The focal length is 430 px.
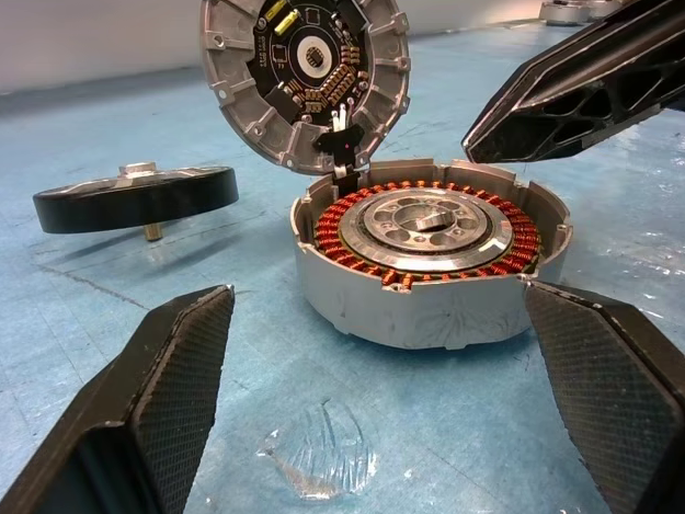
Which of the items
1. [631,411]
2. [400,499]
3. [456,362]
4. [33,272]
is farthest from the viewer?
[33,272]

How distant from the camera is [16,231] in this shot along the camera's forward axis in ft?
0.743

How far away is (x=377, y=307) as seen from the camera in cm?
12.5

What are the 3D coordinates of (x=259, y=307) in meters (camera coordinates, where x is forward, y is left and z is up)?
(0.165, 0.032, -0.019)

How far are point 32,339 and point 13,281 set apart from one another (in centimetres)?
5.0

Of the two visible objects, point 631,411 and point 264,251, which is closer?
point 631,411

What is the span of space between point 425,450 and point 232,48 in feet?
0.484

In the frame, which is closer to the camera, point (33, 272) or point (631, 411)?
point (631, 411)

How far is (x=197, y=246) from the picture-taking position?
0.207m

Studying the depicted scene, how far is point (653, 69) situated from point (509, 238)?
0.061 metres

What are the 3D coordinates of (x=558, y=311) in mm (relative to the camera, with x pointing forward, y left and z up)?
(88, -44, -11)

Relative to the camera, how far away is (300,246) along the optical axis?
143 millimetres

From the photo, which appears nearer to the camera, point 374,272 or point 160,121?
point 374,272

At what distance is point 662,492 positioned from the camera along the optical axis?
59mm

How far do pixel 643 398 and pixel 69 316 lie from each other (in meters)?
0.181

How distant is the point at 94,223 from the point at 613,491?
181 millimetres

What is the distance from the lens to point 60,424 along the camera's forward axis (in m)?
0.059

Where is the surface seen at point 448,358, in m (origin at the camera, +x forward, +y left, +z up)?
(0.139, -0.034, -0.033)

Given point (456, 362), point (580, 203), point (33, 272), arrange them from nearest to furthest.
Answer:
point (456, 362)
point (33, 272)
point (580, 203)

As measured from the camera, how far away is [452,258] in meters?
0.140

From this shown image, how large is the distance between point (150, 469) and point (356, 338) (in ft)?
0.305

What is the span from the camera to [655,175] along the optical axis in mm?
272

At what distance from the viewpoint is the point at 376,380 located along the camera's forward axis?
132 mm
